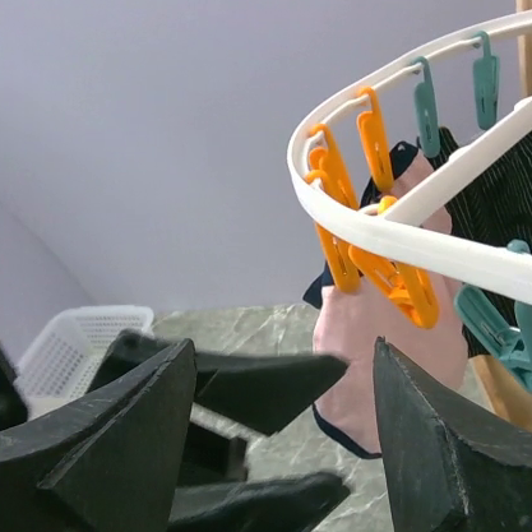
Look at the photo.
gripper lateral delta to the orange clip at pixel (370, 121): Right 0.052 metres
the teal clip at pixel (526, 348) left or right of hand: Right
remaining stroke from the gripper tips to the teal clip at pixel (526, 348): 0.026 metres
